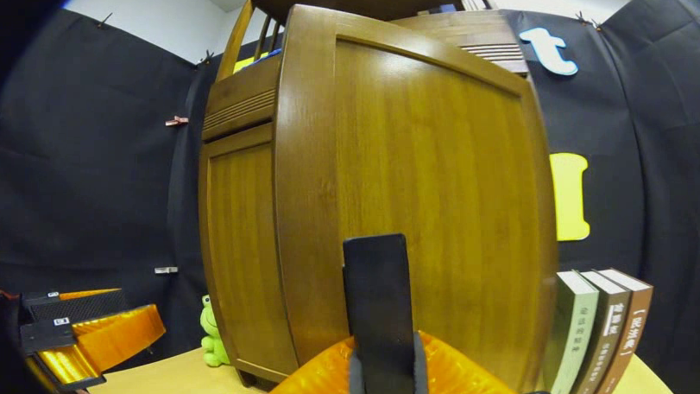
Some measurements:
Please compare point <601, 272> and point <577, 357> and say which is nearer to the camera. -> Point <577, 357>
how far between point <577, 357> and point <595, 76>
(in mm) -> 1128 mm
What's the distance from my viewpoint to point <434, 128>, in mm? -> 197 mm
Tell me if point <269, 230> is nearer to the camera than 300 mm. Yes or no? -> No
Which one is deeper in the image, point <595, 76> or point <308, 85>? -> Point <595, 76>
